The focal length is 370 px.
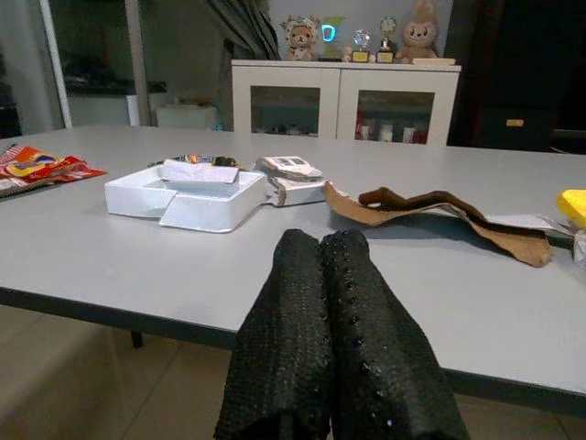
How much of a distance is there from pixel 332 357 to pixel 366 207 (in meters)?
0.353

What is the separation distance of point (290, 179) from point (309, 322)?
40.7cm

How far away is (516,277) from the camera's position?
11.85 inches

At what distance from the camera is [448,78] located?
115.2cm

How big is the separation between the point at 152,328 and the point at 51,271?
11.2cm

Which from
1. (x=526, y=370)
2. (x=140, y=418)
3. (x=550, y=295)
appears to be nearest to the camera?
(x=526, y=370)

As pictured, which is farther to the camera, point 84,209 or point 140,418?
point 140,418

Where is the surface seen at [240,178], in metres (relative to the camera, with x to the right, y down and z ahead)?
(-0.063, -0.043, 0.446)

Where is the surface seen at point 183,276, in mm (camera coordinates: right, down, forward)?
(-87, 49, 295)

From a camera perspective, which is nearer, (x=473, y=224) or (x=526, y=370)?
(x=526, y=370)

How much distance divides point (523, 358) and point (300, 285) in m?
0.211

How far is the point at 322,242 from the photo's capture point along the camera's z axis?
0.096 m

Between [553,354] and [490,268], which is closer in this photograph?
[553,354]

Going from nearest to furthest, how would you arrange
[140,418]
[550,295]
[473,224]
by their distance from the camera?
1. [550,295]
2. [473,224]
3. [140,418]

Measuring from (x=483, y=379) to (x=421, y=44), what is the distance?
1.426 metres

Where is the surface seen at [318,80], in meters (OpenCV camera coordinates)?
(0.082, -0.436, 1.212)

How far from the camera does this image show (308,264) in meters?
0.079

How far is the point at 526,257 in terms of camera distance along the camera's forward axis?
325 millimetres

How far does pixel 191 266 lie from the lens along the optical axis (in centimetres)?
30.8

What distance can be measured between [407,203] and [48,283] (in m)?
0.328

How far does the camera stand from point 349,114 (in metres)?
1.238

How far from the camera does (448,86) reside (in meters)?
1.161

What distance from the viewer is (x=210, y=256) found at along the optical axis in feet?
1.066
